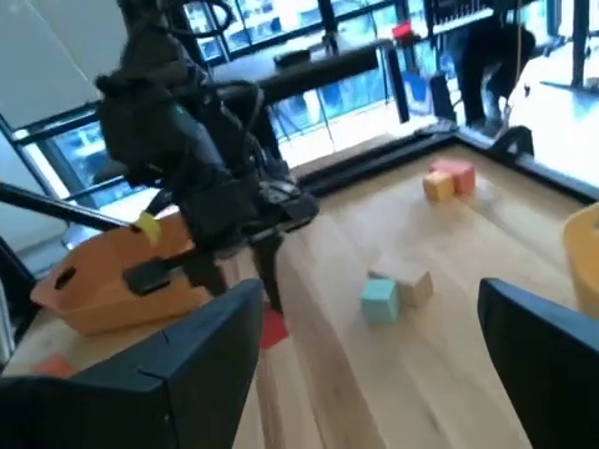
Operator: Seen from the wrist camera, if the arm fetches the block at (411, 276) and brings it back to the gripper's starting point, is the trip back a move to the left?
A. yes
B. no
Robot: A
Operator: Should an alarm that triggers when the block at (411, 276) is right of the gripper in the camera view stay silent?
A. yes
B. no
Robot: B
